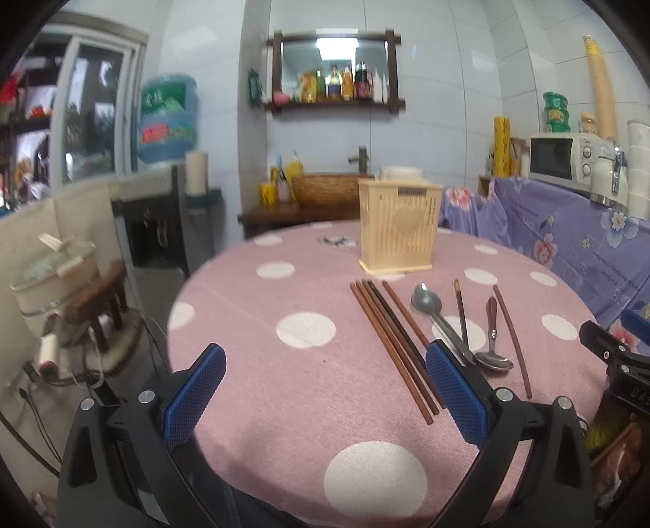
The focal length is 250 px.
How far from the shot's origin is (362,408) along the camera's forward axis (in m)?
0.180

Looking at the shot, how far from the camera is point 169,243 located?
0.847m

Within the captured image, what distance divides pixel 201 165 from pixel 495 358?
0.984 meters

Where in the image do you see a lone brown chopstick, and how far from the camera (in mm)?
(513, 337), 236 mm

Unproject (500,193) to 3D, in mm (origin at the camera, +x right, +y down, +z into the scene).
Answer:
(912, -414, 1015)

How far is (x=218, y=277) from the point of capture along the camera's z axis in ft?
1.374

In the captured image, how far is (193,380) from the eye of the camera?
7.5 cm

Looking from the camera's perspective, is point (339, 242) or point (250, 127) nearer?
point (339, 242)

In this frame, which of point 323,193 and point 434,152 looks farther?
point 434,152

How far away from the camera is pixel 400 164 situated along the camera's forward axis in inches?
50.35

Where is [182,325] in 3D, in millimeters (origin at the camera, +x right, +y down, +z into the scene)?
(-187, 69, 283)

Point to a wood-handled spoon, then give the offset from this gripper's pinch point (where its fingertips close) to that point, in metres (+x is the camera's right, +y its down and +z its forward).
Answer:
[492,329], offset (0.210, 0.037, 0.124)

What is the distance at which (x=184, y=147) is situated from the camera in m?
0.818

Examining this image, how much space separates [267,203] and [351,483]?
124.5 centimetres

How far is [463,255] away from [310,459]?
20.27 inches

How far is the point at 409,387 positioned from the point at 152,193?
99.0 cm

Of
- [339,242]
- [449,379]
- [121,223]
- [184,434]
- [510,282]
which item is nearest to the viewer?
[184,434]

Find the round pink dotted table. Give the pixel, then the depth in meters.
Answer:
(252, 353), 0.242 meters

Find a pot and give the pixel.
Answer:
(53, 276)

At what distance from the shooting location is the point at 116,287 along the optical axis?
15.25 inches

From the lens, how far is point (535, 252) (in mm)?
738

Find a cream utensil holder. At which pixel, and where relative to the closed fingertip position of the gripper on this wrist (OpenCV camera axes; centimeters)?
[399, 226], offset (12.2, -11.0, 26.2)

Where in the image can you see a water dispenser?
(163, 219)
